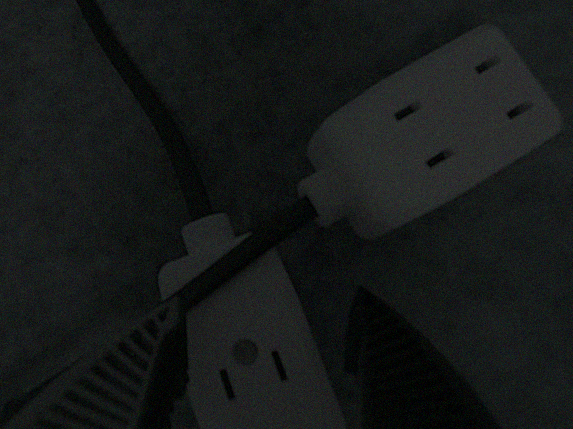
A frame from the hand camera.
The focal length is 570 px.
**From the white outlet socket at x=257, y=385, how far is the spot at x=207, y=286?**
2.6 cm

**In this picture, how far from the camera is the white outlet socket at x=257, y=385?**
13.3 cm

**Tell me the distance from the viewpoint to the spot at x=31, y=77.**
17.1 cm

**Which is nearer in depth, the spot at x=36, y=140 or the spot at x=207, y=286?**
The spot at x=207, y=286

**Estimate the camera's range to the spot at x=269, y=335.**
13.4 cm

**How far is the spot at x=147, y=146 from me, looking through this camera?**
17.0 cm

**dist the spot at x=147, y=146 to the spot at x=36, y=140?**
3.4 cm

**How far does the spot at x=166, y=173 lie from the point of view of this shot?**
17.0 cm

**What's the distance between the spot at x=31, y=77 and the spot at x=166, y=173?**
5.2 cm

